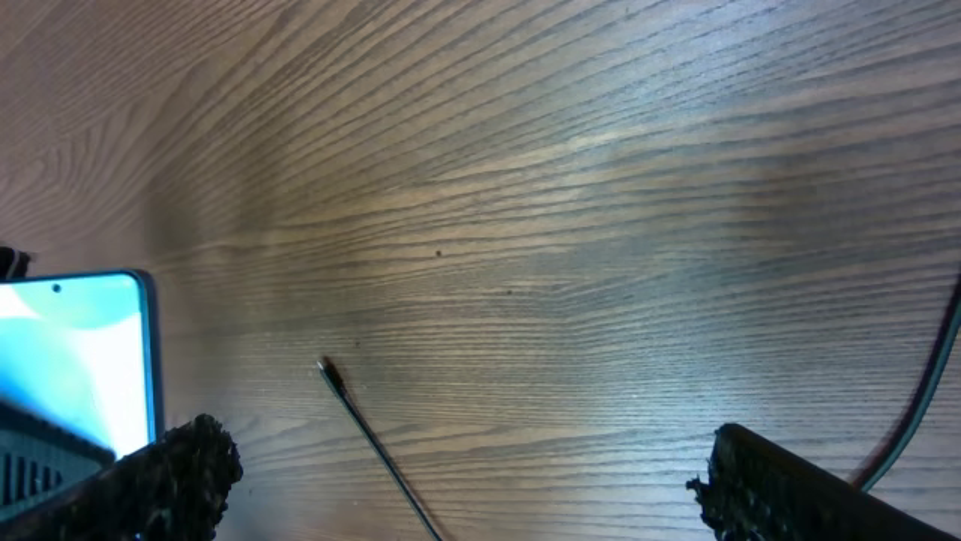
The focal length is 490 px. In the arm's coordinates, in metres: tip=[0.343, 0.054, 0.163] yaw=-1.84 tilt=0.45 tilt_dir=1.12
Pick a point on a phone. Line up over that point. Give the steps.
Phone: pixel (78, 320)
Going straight down, the gripper lands at: (626, 230)
Gap right in the picture ~ -0.182 m
Gap up in the picture ~ -0.020 m
Picture right, in the arm's axes = (cos(yaw), sin(yaw)) = (cos(-1.84), sin(-1.84)) = (-0.266, -0.964)
Picture up, in the arm's axes = (-sin(yaw), cos(yaw)) = (0.964, -0.266)
Move = gap right * picture right + gap up * picture up = -0.182 * (-0.266, -0.964) + (-0.020) * (0.964, -0.266) = (0.029, 0.181) m
Target = tip + move = (0.343, 0.054) + (0.029, 0.181) = (0.372, 0.235) m
Distance to move = sqrt(0.029**2 + 0.181**2) = 0.183 m
Lined up to begin with (within 0.02 m)? 0.183 >= 0.02, so no
